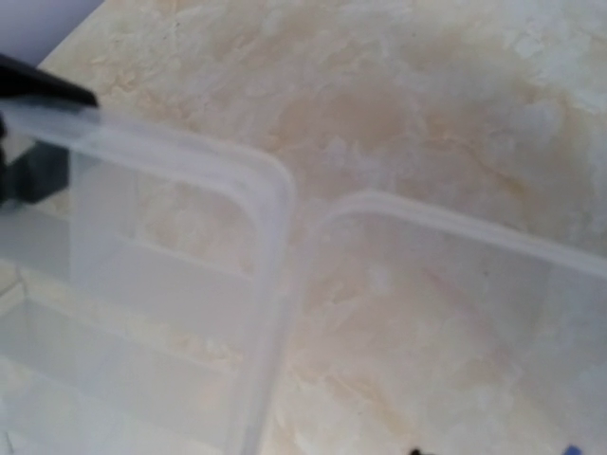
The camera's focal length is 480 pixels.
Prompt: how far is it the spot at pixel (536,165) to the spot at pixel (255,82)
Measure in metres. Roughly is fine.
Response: 0.19 metres

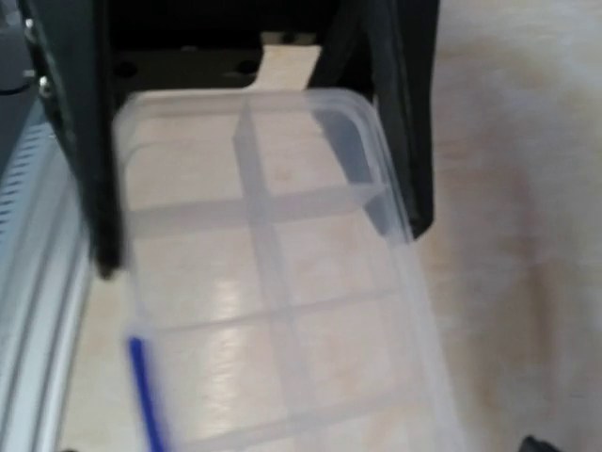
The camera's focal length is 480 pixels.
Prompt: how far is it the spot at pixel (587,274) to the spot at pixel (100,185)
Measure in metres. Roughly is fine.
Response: 0.26 metres

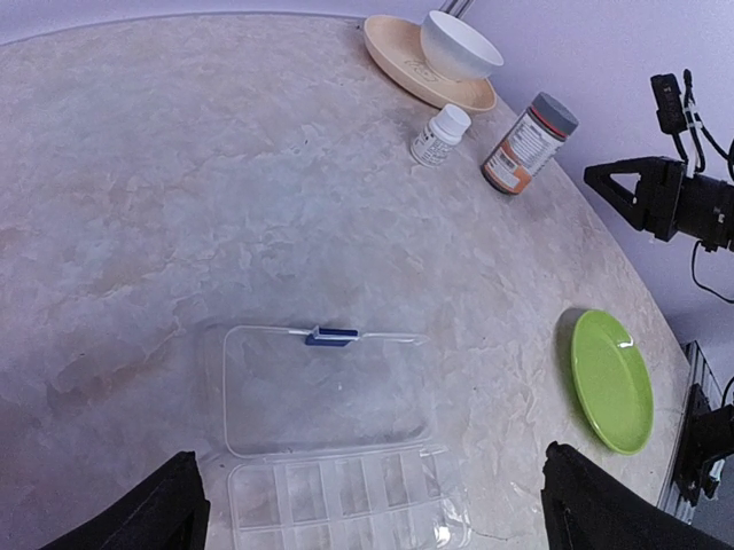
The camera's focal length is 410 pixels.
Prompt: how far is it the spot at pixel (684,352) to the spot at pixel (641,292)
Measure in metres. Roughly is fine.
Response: 0.18 metres

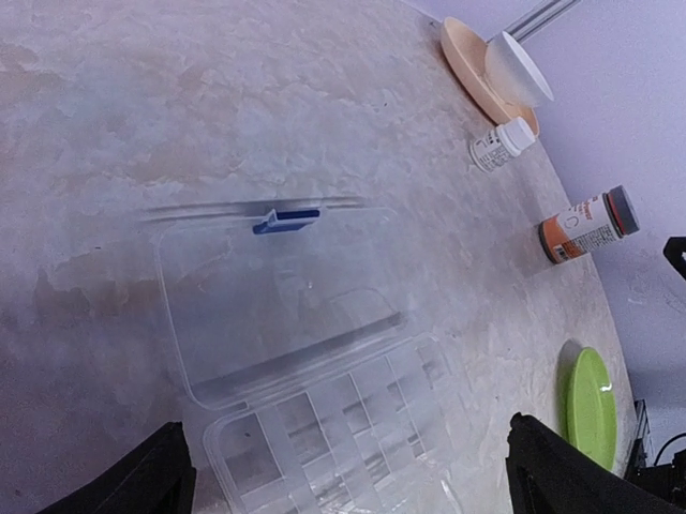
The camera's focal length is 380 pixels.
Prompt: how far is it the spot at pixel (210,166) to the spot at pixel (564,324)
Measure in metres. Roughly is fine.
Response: 0.37 metres

